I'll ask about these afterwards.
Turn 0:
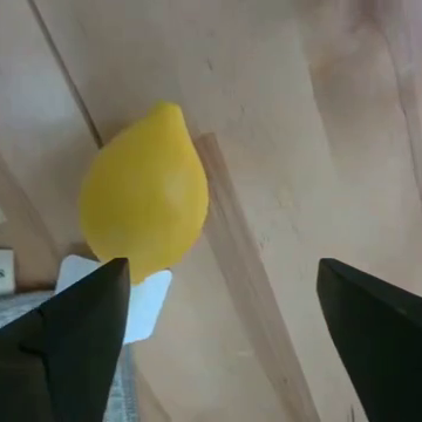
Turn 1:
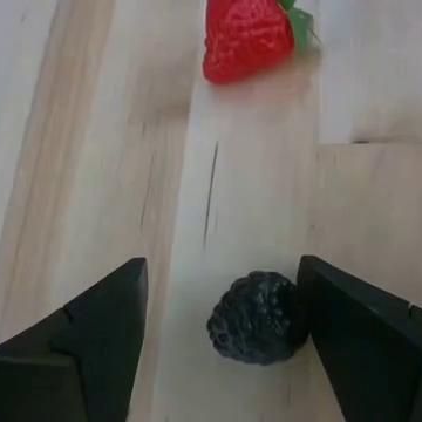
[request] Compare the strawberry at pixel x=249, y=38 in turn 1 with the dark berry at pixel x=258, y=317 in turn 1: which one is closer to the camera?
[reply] The dark berry.
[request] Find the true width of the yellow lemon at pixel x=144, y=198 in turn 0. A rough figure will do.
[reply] About 50 mm across.
